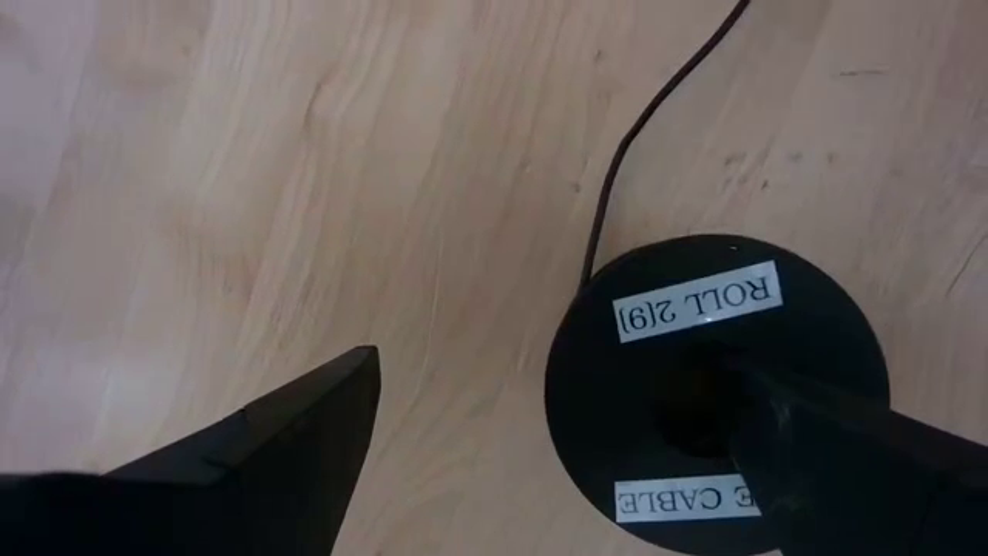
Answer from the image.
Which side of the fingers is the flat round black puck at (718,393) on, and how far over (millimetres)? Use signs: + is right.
35

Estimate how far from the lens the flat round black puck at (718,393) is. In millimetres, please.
102

